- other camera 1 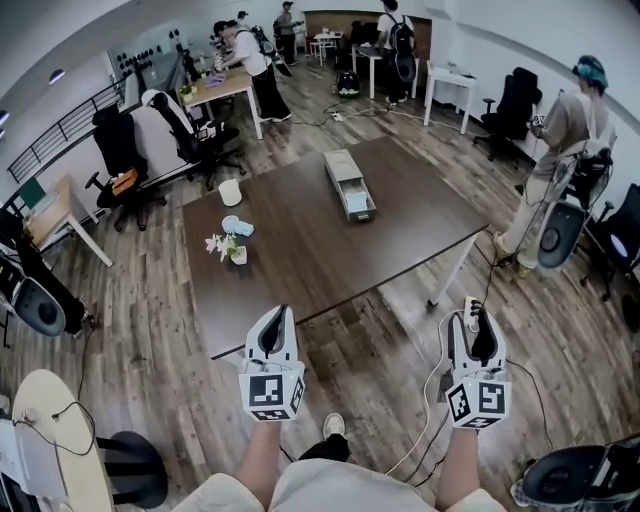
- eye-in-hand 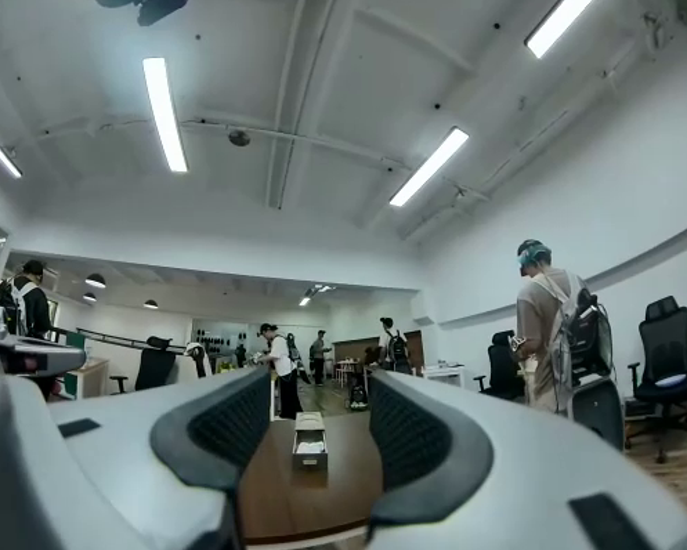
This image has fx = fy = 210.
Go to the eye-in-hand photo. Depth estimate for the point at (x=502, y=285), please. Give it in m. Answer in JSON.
{"value_m": 2.60}
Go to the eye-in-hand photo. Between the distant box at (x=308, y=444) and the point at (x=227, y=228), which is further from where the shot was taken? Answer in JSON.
{"value": "point at (x=227, y=228)"}
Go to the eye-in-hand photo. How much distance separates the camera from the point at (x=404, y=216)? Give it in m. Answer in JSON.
{"value_m": 3.70}
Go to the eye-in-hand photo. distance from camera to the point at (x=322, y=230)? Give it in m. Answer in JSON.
{"value_m": 3.51}
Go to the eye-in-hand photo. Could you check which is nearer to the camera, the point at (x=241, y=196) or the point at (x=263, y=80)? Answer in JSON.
{"value": "point at (x=263, y=80)"}
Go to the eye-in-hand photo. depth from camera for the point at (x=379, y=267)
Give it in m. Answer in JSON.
{"value_m": 3.71}
